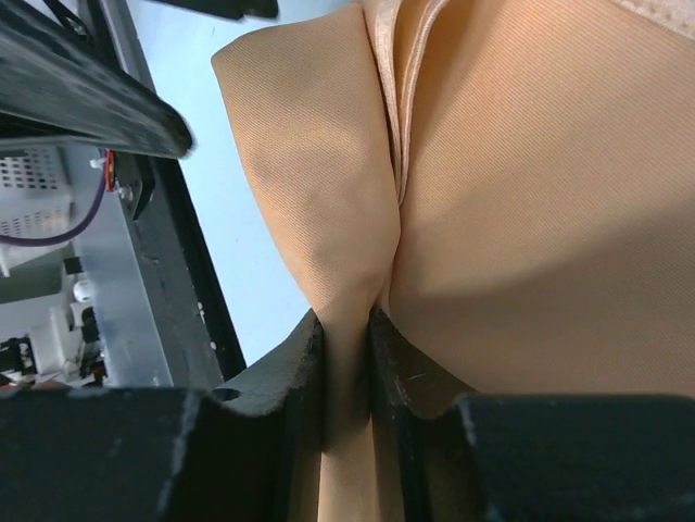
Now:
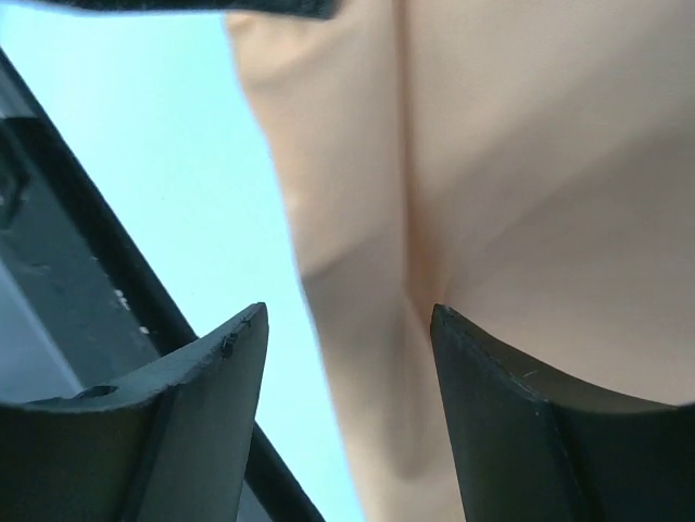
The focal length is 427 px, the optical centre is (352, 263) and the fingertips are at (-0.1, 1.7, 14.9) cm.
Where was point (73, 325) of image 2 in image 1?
[167, 317]
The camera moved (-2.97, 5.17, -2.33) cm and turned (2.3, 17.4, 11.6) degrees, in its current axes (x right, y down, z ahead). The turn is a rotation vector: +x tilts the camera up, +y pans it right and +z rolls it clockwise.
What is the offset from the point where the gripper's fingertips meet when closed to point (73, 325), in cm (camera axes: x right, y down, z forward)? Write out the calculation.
Match in image 1: (167, 317)
Lens distortion: small
Without the rotation = (167, 317) rotated by (-2.3, -17.4, -11.6) degrees = (3, 407)
Parallax in y = 407 − 325 = 82 px
Pixels from centre = 407 − 263 = 144 px
Depth = (focal length × move down − pixels from centre × move ahead) ÷ parallax = (427 × 5.17 − 144 × (-2.33)) ÷ 82 = (2207.59 − (-335.52)) ÷ 82 = 2543.11 ÷ 82 = 31.0 cm
Right of the camera ≈ -20.6 cm
Down from the camera ≈ 4.6 cm
From the fingertips = (right, down, depth) − fingertips = (-20.6, 4.6, 31.0) − (-0.1, 1.7, 14.9) = (-20.5, 2.9, 16.1) cm
Would the fingertips close on that exact spot? no
